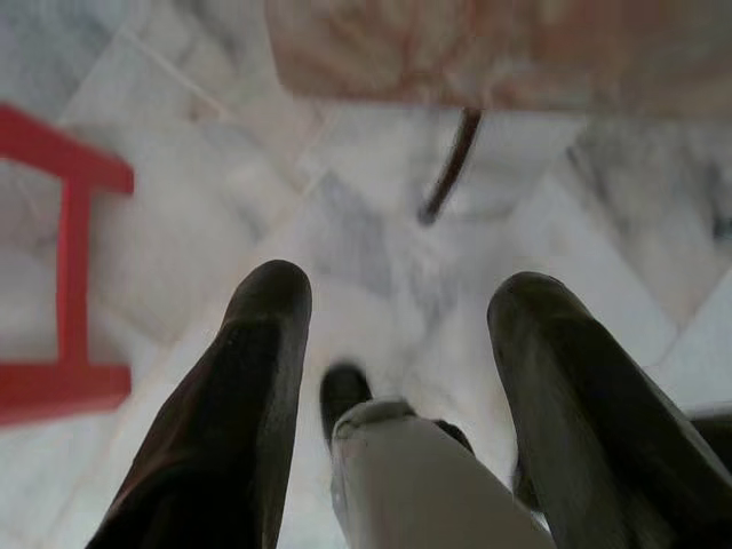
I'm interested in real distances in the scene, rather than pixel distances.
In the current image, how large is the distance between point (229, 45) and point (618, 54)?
1.759ft

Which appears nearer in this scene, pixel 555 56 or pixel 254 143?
pixel 555 56

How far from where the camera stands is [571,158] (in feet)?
2.323

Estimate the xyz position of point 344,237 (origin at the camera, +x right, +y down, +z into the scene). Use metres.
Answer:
(-0.035, -0.056, 0.667)

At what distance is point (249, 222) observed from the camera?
65.7 centimetres

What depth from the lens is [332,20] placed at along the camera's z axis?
12.44 inches

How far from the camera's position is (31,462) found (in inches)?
23.93

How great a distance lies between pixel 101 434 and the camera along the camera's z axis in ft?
2.023

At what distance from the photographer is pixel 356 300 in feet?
2.174

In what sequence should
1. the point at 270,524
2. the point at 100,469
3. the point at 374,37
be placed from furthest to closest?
the point at 100,469
the point at 374,37
the point at 270,524

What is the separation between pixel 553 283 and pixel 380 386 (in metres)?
0.583

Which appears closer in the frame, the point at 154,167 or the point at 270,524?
the point at 270,524

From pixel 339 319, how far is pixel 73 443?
0.388 meters

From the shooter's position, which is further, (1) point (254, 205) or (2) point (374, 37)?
(1) point (254, 205)

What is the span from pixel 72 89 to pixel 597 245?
80.2cm

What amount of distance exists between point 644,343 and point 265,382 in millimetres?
776

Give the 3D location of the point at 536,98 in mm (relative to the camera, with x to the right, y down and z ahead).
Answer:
(150, -159, 413)

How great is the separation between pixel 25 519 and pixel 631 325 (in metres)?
0.887

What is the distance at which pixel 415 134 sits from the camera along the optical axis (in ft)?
2.242

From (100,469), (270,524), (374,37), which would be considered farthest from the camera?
(100,469)

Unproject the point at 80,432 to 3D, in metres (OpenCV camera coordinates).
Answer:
(-0.385, 0.209, 0.615)

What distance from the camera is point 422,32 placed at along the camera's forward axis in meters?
0.327

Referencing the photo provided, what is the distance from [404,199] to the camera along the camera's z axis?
677mm
